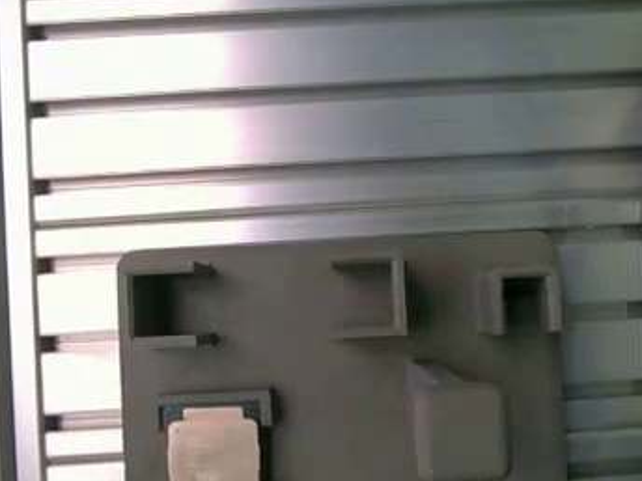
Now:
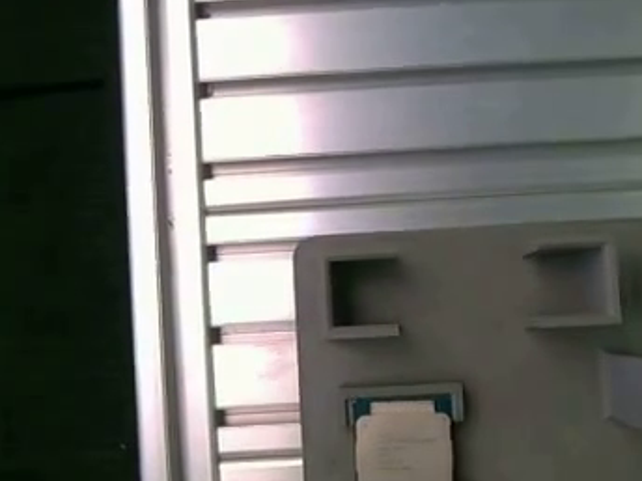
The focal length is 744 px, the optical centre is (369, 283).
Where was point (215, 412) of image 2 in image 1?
[44, 418]
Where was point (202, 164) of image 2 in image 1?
[34, 181]
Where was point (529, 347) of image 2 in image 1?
[339, 356]
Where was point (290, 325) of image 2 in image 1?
[113, 334]
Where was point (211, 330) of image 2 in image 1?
[41, 339]
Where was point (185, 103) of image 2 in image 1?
[17, 121]
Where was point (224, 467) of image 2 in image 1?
[53, 470]
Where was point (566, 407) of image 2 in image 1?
[375, 412]
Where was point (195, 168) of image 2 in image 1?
[26, 184]
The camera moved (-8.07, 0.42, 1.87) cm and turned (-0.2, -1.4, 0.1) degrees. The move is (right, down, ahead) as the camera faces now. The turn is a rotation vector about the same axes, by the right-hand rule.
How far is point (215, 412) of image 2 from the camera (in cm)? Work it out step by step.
Same point in image 1: (44, 418)
Lens distortion: small
With the camera's turn undone = (44, 418) rotated by (0.2, 1.4, -0.1) degrees = (66, 414)
Disparity in x = 66 - 215 = -149 px
Pixels from centre = 66 - 369 = -303 px
Depth = (focal length * move right - pixels from centre * move ahead) / disparity = (744 * (-8.07) - (-303) * 1.87) / (-149) = (-6004.08 - (-566.61)) / (-149) = -5437.47 / (-149) = 36.5 cm
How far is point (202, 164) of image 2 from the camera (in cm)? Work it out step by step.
Same point in image 1: (34, 181)
Lens distortion: small
With the camera's turn undone = (34, 181) rotated by (0.2, 1.4, -0.1) degrees = (55, 180)
Disparity in x = 55 - 202 = -147 px
Pixels from centre = 55 - 369 = -314 px
Depth = (focal length * move right - pixels from centre * move ahead) / disparity = (744 * (-8.07) - (-314) * 1.87) / (-147) = (-6004.08 - (-587.18)) / (-147) = -5416.9 / (-147) = 36.8 cm
